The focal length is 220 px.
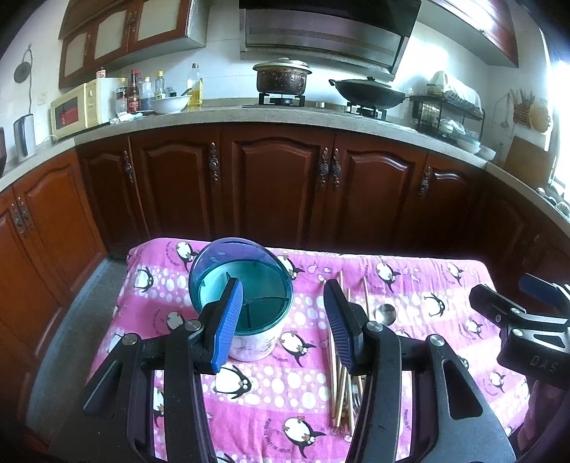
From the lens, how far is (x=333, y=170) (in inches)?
30.06

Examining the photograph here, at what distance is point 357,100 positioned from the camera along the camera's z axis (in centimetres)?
81.9

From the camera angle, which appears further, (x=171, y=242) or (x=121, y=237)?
(x=121, y=237)

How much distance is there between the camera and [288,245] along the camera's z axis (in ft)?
3.138

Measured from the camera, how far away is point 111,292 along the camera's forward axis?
0.888 meters

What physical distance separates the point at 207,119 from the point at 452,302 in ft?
2.836

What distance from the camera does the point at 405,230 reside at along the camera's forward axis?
0.901 meters

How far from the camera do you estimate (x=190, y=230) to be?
36.32 inches

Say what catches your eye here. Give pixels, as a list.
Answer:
- utensil holder (246, 303)

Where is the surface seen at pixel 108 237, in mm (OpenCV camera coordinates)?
(-985, 26, 961)

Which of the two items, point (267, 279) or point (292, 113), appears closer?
point (267, 279)

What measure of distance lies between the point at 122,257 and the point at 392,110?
186.3 centimetres

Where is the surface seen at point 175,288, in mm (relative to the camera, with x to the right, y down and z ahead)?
(-190, 99, 352)

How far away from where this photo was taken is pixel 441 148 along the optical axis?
0.660 m

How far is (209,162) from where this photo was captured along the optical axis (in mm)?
749

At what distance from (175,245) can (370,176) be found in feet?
2.307

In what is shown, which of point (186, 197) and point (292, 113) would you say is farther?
point (186, 197)

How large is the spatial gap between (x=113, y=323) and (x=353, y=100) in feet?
3.724
